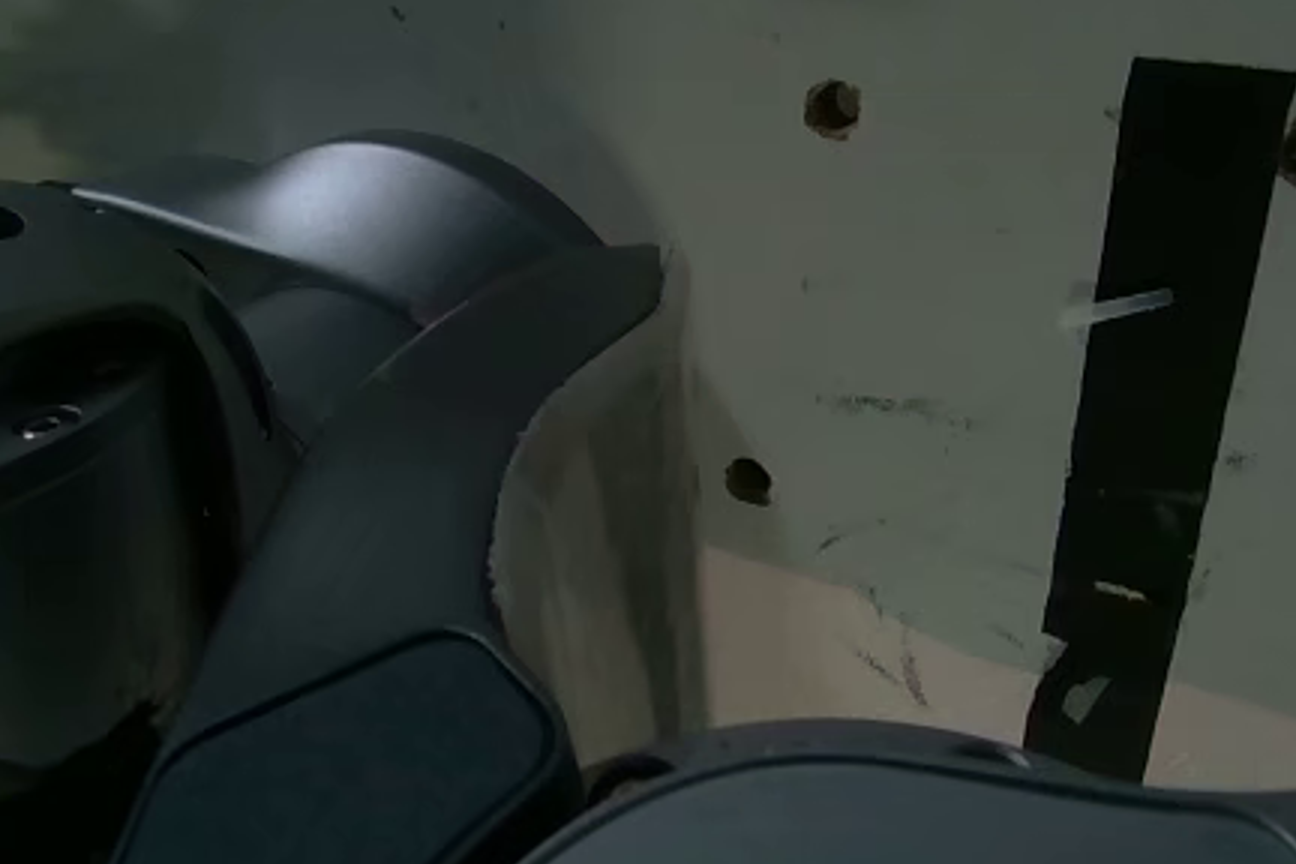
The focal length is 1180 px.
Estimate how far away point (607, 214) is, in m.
0.202
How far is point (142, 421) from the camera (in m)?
0.132
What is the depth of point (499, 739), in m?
0.067
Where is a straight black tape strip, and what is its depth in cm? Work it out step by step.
Position in the image: (1201, 127)
Opposite edges: (1081, 398), (1222, 428)
Apparent size = sqrt((1222 - 1081)**2 + (428 - 398)**2) = 144 px
Real size ~ 2.0 cm
Depth = focal length * real size / apparent size = 1180 * 2.0 / 144 = 16.4 cm
